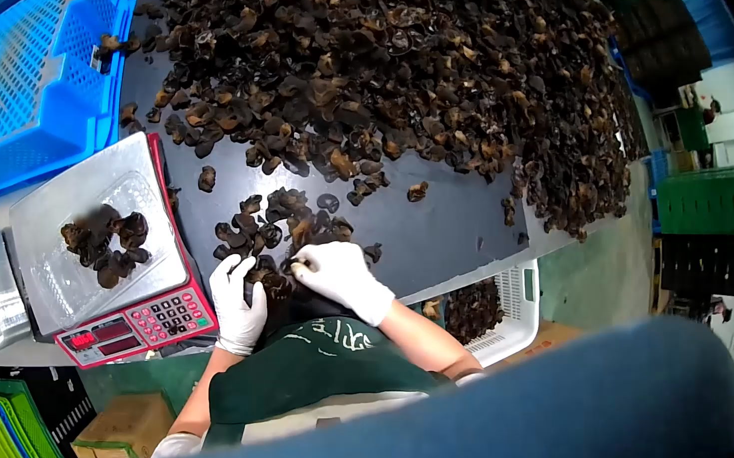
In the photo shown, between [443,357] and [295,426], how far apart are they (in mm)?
238

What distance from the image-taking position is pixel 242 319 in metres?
0.37

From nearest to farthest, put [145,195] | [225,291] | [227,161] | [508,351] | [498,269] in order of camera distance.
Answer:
[145,195], [225,291], [227,161], [498,269], [508,351]

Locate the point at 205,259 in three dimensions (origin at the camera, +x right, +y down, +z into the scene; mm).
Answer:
(-251, 48, 430)

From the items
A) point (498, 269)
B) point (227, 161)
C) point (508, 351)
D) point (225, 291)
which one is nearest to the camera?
point (225, 291)

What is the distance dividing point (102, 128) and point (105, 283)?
288 millimetres

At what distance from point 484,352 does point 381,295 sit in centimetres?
74.5

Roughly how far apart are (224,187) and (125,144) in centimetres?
17.6

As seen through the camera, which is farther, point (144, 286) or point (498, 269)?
point (498, 269)

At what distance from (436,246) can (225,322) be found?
0.38 metres

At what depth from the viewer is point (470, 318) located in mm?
1025

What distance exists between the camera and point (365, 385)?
239 millimetres

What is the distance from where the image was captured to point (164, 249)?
322 millimetres

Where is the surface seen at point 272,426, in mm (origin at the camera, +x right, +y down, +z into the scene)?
(-74, 168, 212)

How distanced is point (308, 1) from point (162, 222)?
37.8 centimetres

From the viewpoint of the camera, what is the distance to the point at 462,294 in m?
1.03

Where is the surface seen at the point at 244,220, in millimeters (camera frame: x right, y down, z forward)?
(-185, -13, 438)

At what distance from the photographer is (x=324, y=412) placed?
0.777 ft

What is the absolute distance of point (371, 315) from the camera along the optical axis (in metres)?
0.40

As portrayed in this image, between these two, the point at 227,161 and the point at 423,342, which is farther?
the point at 227,161

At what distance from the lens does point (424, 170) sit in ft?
1.82

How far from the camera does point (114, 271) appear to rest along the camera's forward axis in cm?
28.0
